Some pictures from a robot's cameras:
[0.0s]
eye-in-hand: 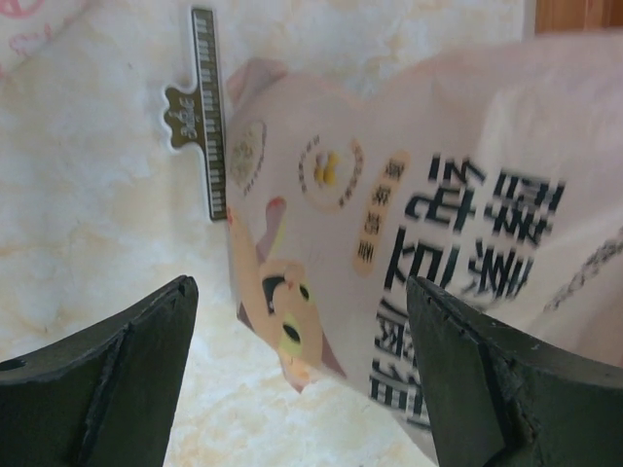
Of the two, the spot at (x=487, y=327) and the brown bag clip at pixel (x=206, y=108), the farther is the brown bag clip at pixel (x=206, y=108).
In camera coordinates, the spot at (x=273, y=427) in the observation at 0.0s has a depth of 35.6 cm.
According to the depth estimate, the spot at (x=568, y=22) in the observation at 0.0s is 35.2 cm from the camera.
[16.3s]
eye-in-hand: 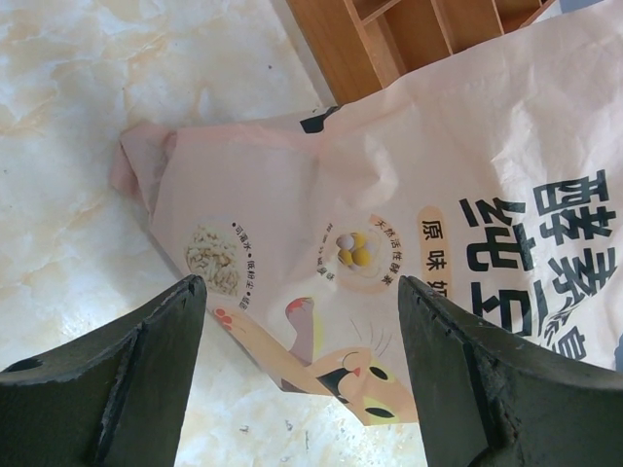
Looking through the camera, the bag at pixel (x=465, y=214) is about 15.9 cm away.
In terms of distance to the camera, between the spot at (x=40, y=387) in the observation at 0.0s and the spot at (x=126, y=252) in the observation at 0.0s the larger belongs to the spot at (x=126, y=252) in the observation at 0.0s.
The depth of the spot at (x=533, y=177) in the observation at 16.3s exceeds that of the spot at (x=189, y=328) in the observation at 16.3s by 2.4 cm.
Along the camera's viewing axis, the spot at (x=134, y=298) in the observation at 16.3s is 24.4 cm out.
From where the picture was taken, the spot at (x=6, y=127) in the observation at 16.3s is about 20.4 cm away.
